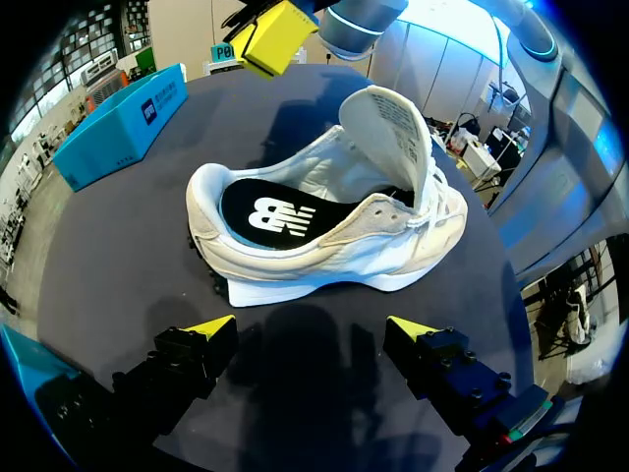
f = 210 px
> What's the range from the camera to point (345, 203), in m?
0.185
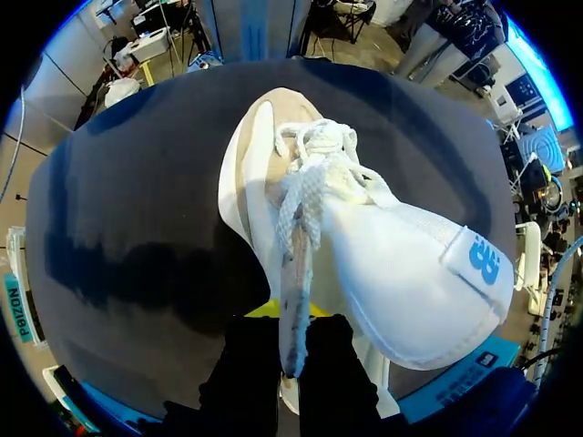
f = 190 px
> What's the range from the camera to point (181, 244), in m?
0.200
